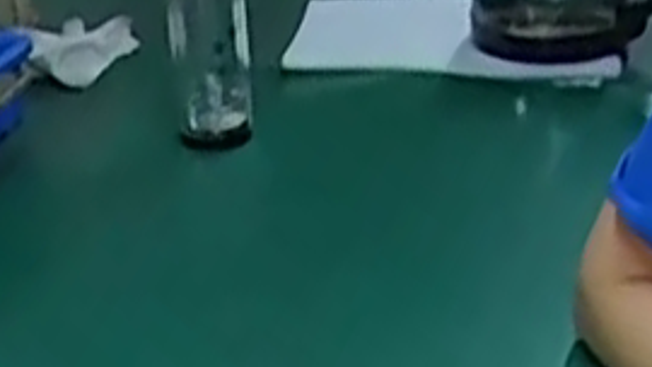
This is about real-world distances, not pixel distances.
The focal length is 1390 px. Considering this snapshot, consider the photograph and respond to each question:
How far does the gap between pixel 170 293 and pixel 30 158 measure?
8.71 inches

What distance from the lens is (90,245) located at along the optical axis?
3.923ft

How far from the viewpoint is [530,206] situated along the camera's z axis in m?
1.067

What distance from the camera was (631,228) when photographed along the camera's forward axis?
847mm

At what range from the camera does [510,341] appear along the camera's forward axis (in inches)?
35.53

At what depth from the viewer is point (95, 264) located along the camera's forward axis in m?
1.177

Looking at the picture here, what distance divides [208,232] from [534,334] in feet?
1.179

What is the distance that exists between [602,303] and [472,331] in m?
0.093

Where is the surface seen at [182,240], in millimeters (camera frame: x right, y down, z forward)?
(-121, 48, 1174)

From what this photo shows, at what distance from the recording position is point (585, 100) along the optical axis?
4.312ft

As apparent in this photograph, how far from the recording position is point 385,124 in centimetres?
121.9

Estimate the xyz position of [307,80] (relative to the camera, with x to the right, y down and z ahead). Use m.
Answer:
(-0.018, -0.099, 1.363)

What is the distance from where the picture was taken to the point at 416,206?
1099 mm

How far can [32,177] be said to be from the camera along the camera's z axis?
1246 millimetres

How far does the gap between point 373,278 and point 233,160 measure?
25.9 centimetres

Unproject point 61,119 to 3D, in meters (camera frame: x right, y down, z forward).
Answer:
(-0.243, -0.060, 1.270)
